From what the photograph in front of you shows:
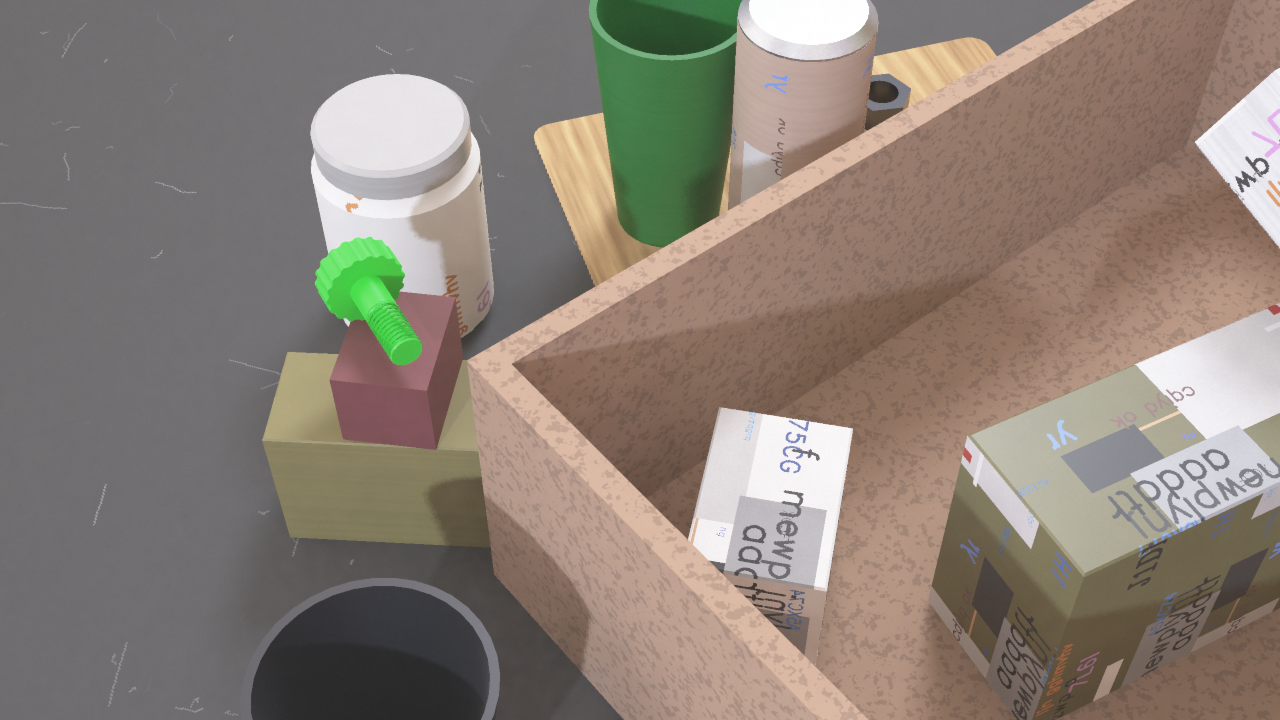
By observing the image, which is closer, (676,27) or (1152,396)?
(1152,396)

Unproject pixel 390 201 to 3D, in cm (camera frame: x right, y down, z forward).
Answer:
(-9.4, -6.0, 60.5)

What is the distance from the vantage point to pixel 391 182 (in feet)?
1.952

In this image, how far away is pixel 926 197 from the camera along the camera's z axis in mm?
614

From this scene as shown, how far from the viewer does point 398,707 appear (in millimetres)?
539

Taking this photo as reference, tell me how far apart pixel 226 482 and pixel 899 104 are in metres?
0.353

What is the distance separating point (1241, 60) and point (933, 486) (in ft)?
0.815

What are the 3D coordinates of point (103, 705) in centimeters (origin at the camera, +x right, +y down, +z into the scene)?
(-18.8, 12.1, 56.0)

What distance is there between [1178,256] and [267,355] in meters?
0.395

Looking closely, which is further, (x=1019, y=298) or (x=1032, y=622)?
(x=1019, y=298)

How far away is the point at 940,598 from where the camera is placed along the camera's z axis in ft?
1.873

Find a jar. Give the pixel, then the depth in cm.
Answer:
[407, 185], 59.8 cm

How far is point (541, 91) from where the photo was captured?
78.2cm

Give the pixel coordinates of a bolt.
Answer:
(369, 294)

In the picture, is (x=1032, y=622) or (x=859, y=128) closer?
(x=1032, y=622)

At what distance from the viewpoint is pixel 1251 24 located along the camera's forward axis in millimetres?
686

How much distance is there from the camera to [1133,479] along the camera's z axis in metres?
0.497

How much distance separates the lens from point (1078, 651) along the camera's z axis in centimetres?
51.4

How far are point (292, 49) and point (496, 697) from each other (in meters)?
0.439
